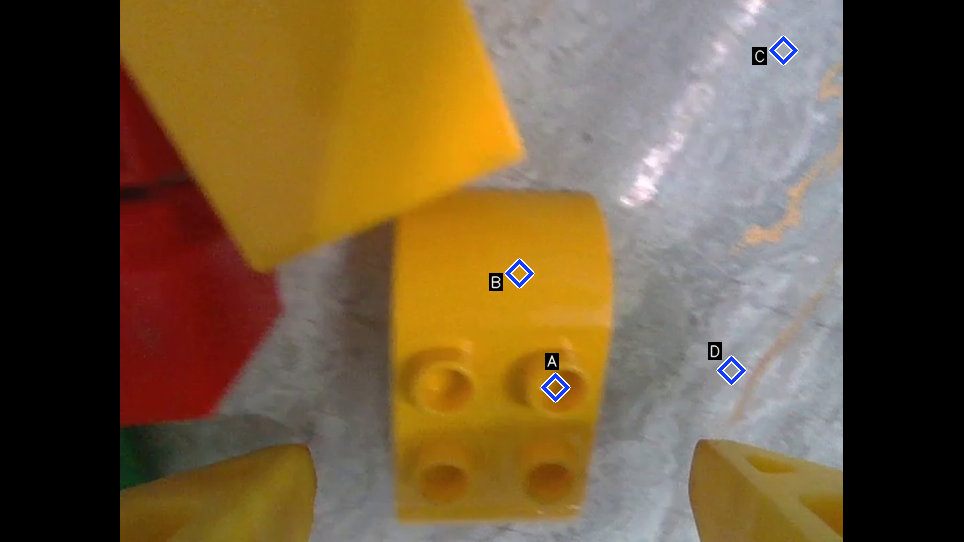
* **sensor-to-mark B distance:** 74mm
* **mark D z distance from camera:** 102mm
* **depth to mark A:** 76mm
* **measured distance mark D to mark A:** 47mm
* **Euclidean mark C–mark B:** 56mm
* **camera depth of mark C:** 82mm
